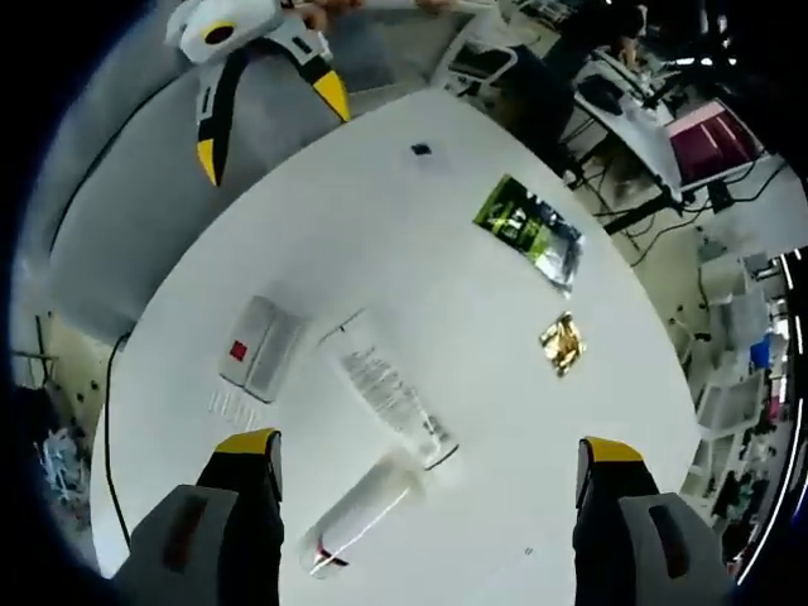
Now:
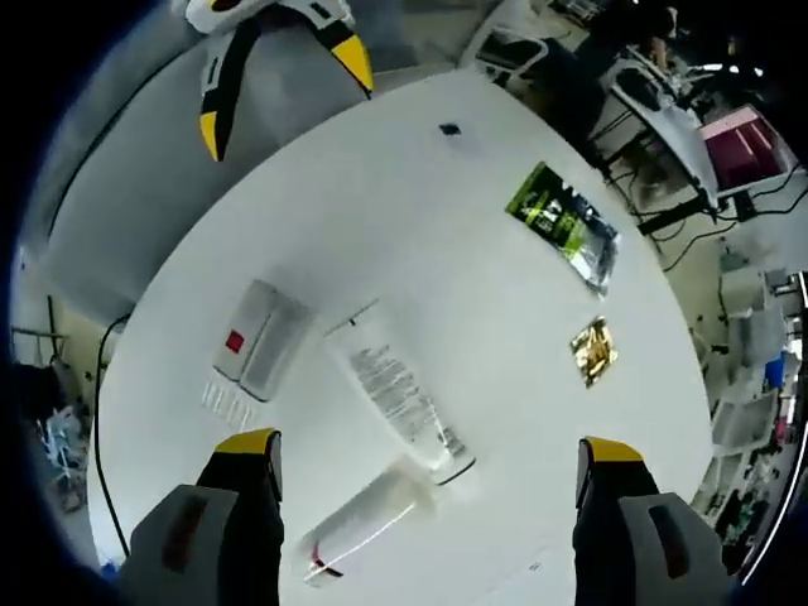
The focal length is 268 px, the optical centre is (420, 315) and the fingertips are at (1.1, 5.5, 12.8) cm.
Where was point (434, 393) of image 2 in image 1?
[417, 386]
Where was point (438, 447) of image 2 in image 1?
[425, 434]
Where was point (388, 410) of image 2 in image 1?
[377, 405]
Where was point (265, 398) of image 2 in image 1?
[269, 399]
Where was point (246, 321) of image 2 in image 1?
[248, 331]
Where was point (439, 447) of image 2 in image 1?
[426, 434]
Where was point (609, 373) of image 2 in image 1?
[579, 363]
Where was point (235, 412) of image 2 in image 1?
[241, 415]
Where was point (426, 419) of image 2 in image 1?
[412, 410]
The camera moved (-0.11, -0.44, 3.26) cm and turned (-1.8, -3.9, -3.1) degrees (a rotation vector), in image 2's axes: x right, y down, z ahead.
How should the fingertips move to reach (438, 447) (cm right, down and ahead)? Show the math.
Same point in image 1: (425, 434)
Lens distortion: too large to triangulate
Depth by eye ≈ 19.0 cm
Right of the camera ≈ 1.4 cm
Down from the camera ≈ 10.3 cm
Offset = (right, down, depth) - fingertips = (1.4, 10.3, 19.0) - (1.1, 5.5, 12.8) = (0.3, 4.8, 6.2) cm
Between the fingers? no
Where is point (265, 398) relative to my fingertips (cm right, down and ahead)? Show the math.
Same point in image 1: (269, 399)
Lens distortion: large, but it mostly cancels out here
With the camera's turn undone = (269, 399) rotated by (1.8, 3.9, 3.1) degrees = (289, 380)
Shift in x = 289 - 265 = 24 px
Pixels from centre = 289 - 420 = -131 px
Depth = (focal length * move right - pixels from centre * move ahead) / shift = (268 * (-0.11) - (-131) * 3.26) / 24 = (-29.48 - (-427.06)) / 24 = 397.58 / 24 = 16.6 cm
Right of the camera ≈ -11.4 cm
Down from the camera ≈ 6.1 cm
Offset = (right, down, depth) - fingertips = (-11.4, 6.1, 16.6) - (1.1, 5.5, 12.8) = (-12.5, 0.6, 3.8) cm
Between the fingers? no
